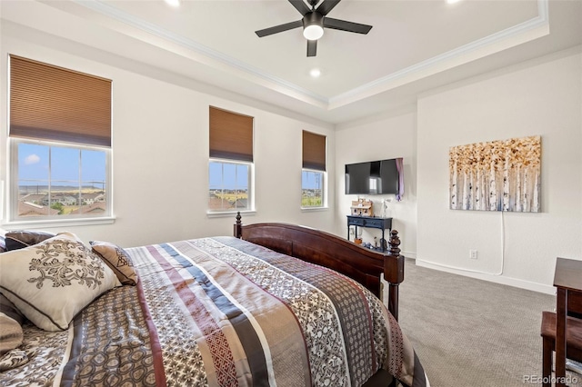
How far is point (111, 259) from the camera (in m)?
1.40
